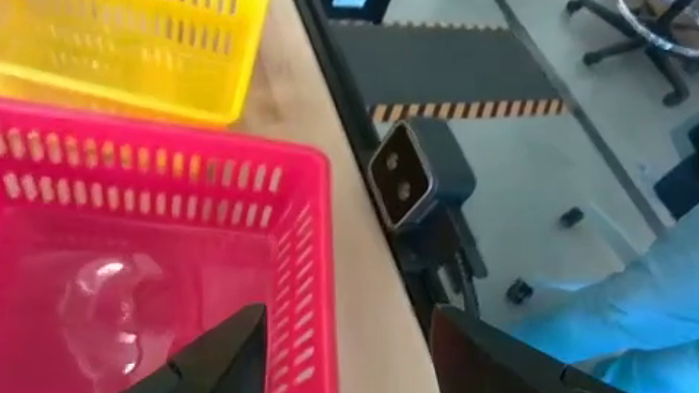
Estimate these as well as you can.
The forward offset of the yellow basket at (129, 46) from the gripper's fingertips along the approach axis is 21 centimeters.
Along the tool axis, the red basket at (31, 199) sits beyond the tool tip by 11 centimeters.
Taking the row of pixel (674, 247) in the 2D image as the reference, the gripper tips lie below it.
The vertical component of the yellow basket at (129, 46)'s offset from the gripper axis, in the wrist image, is 7 centimeters up.
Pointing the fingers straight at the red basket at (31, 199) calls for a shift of 14 centimeters to the left and 0 centimeters up.
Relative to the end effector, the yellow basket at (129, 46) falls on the left.
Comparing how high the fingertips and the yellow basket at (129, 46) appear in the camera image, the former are lower.
